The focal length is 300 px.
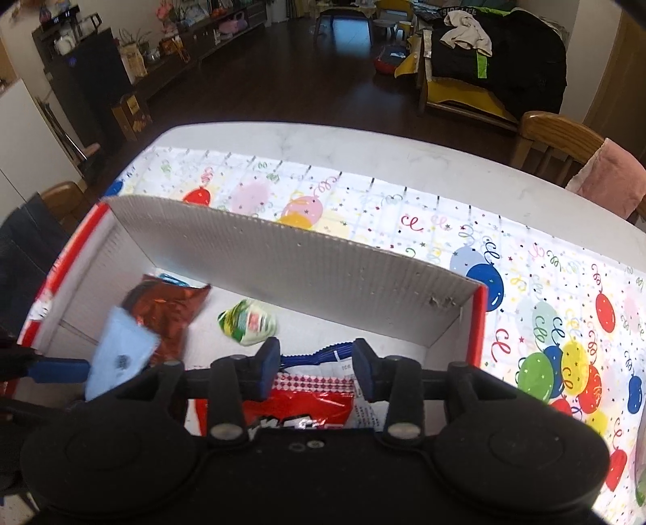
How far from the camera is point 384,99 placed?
1721mm

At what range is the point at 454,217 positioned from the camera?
0.969ft

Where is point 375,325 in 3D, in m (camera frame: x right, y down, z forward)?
(0.045, 0.038, 0.225)

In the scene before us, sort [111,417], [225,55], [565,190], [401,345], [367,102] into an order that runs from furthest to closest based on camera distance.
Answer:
[225,55]
[367,102]
[565,190]
[401,345]
[111,417]

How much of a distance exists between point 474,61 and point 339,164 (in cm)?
145.2

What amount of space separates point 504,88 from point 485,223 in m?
1.517

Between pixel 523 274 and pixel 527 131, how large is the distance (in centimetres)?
38.5

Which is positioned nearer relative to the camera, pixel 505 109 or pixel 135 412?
pixel 135 412

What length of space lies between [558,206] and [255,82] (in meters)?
2.359

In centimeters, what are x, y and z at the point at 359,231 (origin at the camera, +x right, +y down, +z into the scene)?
(4.2, -4.3, 29.3)

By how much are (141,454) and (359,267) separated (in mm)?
145

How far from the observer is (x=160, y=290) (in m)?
0.215

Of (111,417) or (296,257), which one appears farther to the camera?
(296,257)

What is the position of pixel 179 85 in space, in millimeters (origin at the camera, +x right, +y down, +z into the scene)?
(-1250, -1731, 2147)

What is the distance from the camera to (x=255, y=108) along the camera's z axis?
1761 mm

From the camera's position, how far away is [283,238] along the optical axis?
17.3 centimetres

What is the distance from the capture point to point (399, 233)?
0.947 ft

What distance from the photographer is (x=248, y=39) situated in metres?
2.750

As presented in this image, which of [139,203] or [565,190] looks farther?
[565,190]

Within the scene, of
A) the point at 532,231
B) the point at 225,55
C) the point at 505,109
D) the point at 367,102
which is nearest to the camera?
the point at 532,231

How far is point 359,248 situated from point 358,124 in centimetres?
166.4

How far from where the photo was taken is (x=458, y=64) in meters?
1.159

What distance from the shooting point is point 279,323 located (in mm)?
247
